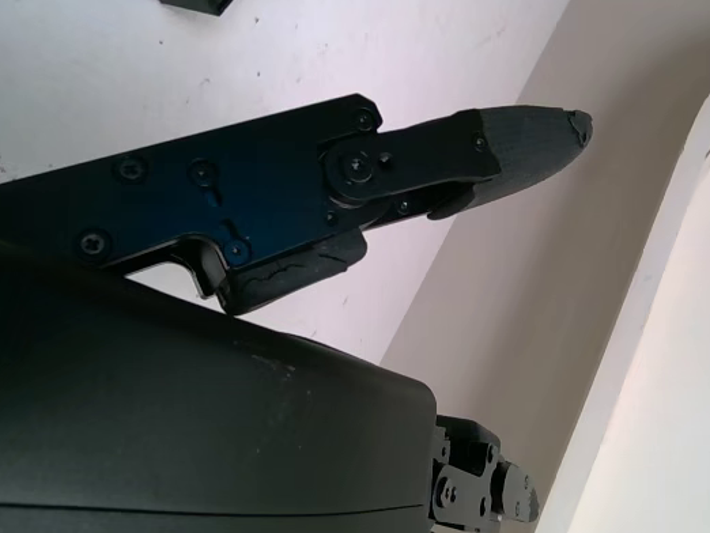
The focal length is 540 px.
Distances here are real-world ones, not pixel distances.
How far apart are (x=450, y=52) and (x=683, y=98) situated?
0.719 m

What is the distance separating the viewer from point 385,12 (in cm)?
40.1

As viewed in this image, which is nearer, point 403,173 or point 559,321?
point 403,173

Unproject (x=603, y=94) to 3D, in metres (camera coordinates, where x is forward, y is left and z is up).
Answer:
(1.041, -0.505, 0.351)

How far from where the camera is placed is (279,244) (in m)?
0.084

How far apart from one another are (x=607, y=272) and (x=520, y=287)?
0.492 feet

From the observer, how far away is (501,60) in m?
0.650

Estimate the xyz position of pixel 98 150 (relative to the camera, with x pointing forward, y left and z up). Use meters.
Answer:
(0.249, 0.116, 0.053)

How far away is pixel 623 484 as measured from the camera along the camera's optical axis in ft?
2.278

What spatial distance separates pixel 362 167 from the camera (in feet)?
0.291

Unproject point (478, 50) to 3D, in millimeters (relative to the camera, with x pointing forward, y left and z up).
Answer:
(580, -137, 241)

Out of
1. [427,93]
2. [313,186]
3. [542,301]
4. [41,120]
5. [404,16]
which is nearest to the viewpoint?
[313,186]

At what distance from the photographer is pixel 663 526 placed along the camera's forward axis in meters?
0.661

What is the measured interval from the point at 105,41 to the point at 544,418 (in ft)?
2.516

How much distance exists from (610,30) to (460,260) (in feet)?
2.011

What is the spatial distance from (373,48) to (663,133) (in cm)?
81.2

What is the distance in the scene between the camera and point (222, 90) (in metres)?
0.295

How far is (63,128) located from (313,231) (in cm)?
19.3

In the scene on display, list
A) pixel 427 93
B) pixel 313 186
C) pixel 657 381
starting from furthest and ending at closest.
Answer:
pixel 657 381
pixel 427 93
pixel 313 186

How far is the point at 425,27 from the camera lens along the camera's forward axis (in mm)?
461

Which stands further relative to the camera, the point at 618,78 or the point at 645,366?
the point at 618,78

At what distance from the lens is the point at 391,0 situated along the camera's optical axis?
0.401 m

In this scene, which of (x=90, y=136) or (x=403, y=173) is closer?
(x=403, y=173)
